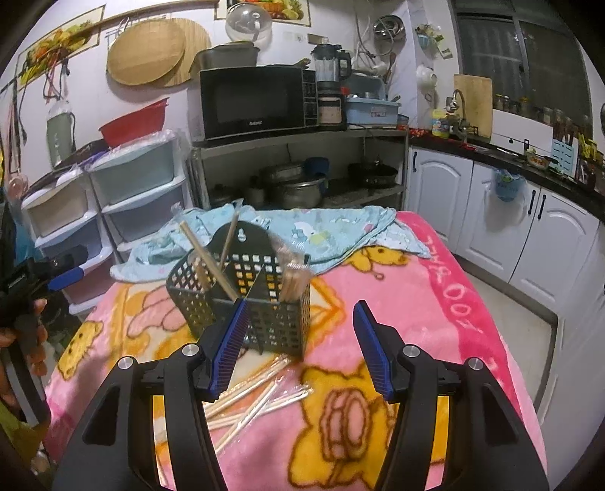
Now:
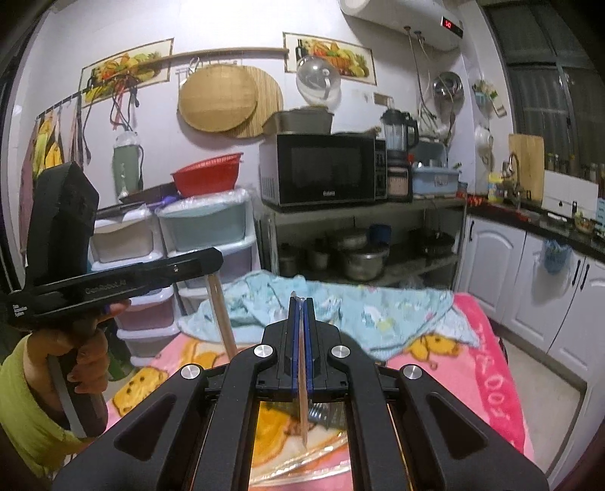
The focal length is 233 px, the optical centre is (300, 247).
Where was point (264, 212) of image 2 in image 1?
[191, 150]
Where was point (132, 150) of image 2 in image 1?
[64, 118]
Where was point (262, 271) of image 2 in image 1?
[193, 209]
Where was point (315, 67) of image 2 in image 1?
[245, 12]
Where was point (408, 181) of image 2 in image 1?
[341, 110]
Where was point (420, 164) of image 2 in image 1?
[355, 96]
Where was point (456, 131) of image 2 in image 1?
[396, 70]
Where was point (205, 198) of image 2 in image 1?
[131, 145]
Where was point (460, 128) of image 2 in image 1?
[401, 68]
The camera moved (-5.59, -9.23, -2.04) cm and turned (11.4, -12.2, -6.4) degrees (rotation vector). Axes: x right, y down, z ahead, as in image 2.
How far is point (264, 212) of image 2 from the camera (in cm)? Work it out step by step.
Same point in image 1: (191, 150)
Lens distortion: too large to triangulate
Estimated depth ≈ 82.0 cm
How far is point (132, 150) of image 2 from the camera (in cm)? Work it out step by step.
Same point in image 1: (64, 118)
Lens distortion: too large to triangulate
Estimated depth ≈ 78.5 cm
